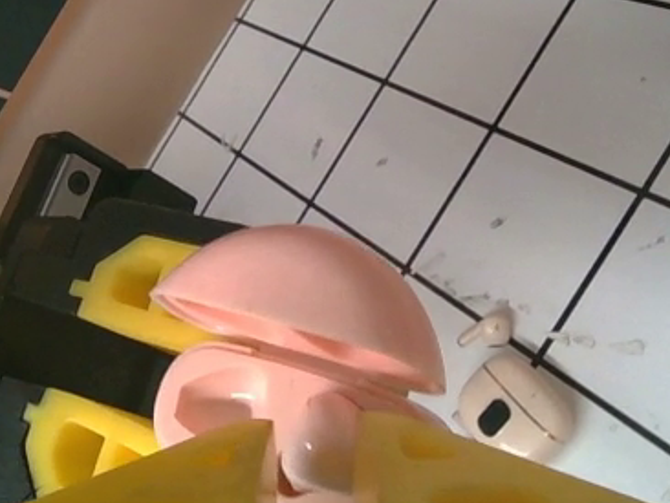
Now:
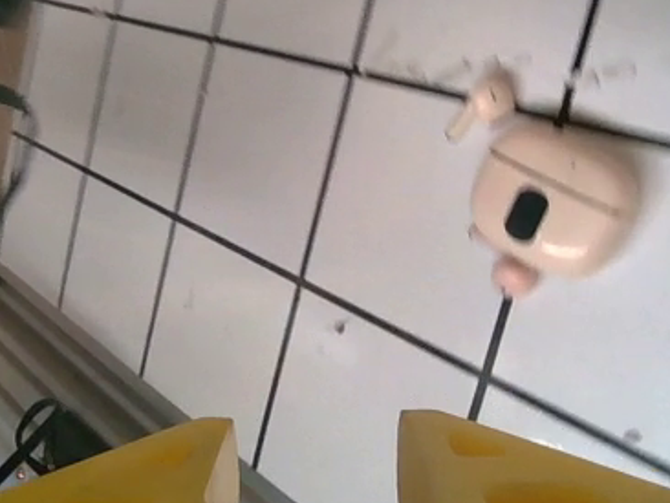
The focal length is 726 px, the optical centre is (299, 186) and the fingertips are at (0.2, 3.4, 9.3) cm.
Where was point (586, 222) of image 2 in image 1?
[532, 436]
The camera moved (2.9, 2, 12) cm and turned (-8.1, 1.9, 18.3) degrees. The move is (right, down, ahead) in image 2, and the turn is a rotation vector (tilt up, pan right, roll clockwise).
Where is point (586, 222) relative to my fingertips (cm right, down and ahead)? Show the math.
Match in image 1: (532, 436)
Lens distortion: small
Without the rotation = (532, 436) rotated by (8.1, -1.9, -18.3) degrees = (547, 248)
Parallax in x = 547 - 586 = -39 px
Pixels from centre = 547 - 299 = 248 px
Depth = (focal length * move right - pixels from centre * move ahead) / parallax = (726 * 2.9 - 248 * 12) / (-39) = (2105.4 - 2976) / (-39) = -870.6 / (-39) = 22.3 cm
Right of the camera = (x - centre x) * depth / focal length = (586 - 299) * 22.3 / 726 = 8.8 cm
Down from the camera = (y - centre y) * depth / focal length = (222 - 186) * 22.3 / 726 = 1.1 cm
Offset = (right, down, depth) - fingertips = (8.8, 1.1, 22.3) - (0.2, 3.4, 9.3) = (8.6, -2.3, 13.0) cm
Between the fingers? no
